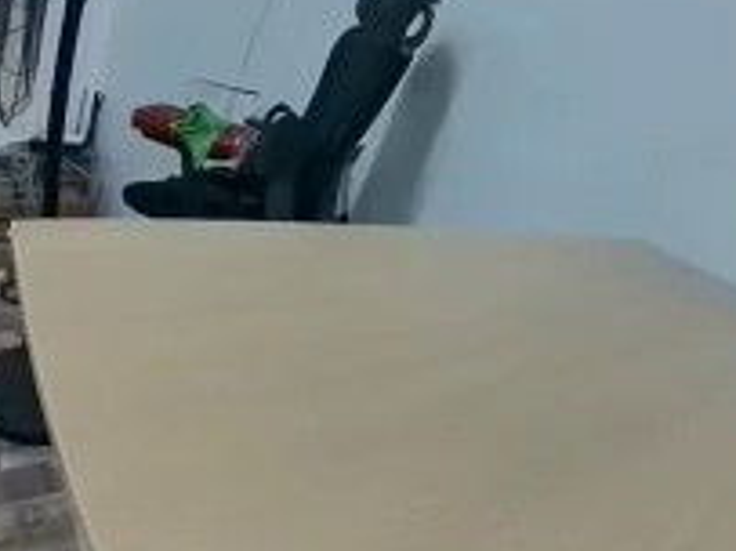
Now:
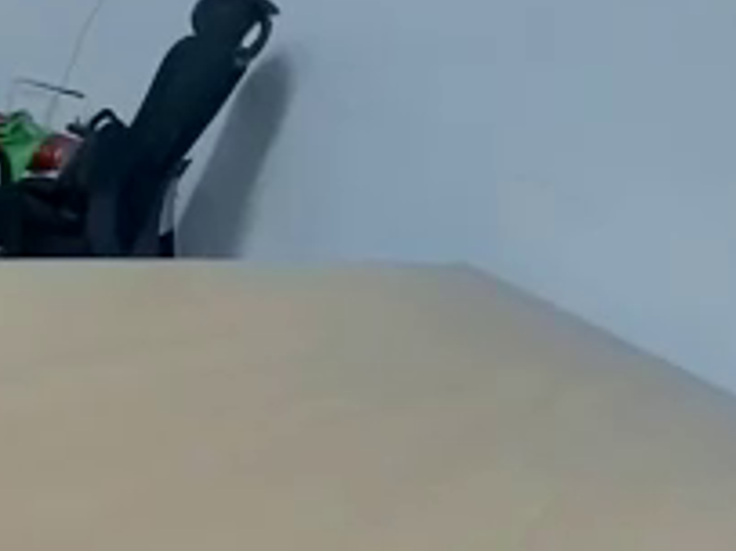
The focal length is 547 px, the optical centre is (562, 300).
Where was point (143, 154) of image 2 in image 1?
[317, 141]
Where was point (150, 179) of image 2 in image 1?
[325, 166]
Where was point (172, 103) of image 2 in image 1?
[342, 92]
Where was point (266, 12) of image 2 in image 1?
[427, 1]
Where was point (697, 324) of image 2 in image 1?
out of view
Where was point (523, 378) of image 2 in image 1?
[704, 351]
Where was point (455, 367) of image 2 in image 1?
[633, 336]
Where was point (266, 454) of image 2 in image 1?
[438, 409]
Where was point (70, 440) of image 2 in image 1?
[234, 383]
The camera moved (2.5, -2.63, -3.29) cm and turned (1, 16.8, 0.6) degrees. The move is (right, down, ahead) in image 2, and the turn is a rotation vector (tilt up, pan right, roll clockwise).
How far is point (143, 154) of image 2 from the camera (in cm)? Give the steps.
Same point in image 1: (317, 141)
Lens distortion: too large to triangulate
Depth by eye ≈ 111.1 cm
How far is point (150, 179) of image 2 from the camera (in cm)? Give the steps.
Same point in image 1: (325, 166)
Lens distortion: too large to triangulate
Depth by eye ≈ 117.2 cm
